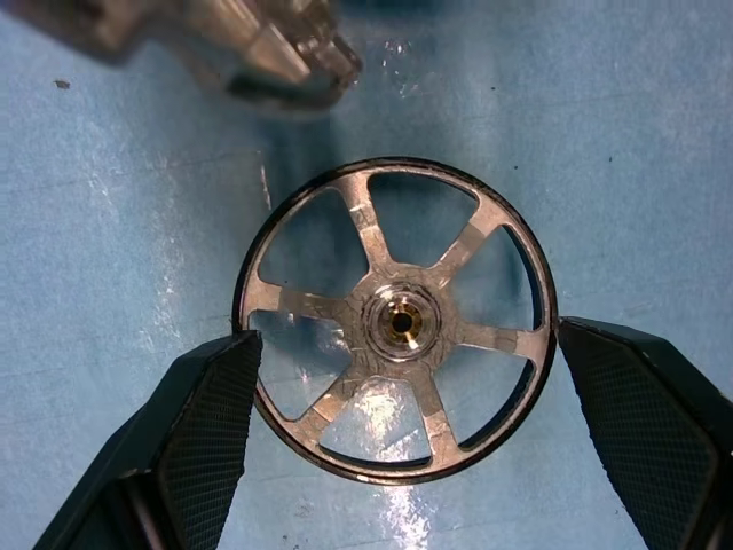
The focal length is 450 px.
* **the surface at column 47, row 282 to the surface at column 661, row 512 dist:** 152 millimeters
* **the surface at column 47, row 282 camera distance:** 125 millimeters
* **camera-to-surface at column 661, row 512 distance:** 70 millimeters
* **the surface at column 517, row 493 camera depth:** 157 millimeters
